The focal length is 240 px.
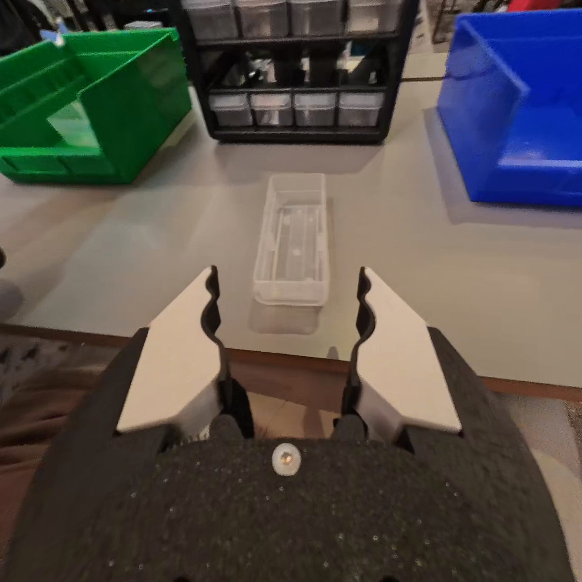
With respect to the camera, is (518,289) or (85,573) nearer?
(85,573)

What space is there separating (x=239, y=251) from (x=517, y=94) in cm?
27.1

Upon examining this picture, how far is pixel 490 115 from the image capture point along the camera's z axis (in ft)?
0.78

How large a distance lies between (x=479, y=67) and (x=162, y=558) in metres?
0.43

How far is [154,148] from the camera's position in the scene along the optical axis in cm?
37.3

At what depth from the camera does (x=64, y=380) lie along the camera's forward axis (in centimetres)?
20.4

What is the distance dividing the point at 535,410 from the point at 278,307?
20.3cm

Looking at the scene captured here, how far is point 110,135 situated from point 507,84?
0.41 metres

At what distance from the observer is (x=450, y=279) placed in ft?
0.72

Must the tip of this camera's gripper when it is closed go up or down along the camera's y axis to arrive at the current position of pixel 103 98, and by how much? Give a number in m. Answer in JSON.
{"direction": "up", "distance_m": 0.200}

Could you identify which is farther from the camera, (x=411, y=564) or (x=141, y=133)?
(x=141, y=133)

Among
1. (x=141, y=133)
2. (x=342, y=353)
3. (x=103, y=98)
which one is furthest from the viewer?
(x=141, y=133)

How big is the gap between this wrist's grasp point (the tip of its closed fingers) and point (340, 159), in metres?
0.26

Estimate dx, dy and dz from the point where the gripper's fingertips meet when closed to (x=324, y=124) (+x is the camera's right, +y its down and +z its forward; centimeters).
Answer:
(4.8, -22.4, 19.8)

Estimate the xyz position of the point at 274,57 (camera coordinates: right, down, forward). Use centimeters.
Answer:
(-2.1, -29.6, 31.0)

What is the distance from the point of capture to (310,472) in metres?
0.05

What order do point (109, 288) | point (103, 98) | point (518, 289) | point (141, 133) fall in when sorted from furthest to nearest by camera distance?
1. point (141, 133)
2. point (103, 98)
3. point (109, 288)
4. point (518, 289)

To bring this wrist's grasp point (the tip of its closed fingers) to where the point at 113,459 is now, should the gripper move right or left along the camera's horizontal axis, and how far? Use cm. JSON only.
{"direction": "left", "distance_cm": 3.8}

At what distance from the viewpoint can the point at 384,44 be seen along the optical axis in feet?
0.90

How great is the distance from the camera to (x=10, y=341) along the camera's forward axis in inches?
8.32

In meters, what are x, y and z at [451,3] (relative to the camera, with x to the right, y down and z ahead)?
(2.336, -4.188, 3.553)

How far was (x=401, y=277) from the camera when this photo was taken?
22.3 centimetres

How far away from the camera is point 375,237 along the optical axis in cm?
25.2

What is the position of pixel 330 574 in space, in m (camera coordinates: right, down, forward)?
(0.006, 0.043, 0.037)

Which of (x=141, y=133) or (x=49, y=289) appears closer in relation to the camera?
(x=49, y=289)

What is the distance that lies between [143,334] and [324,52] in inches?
15.03
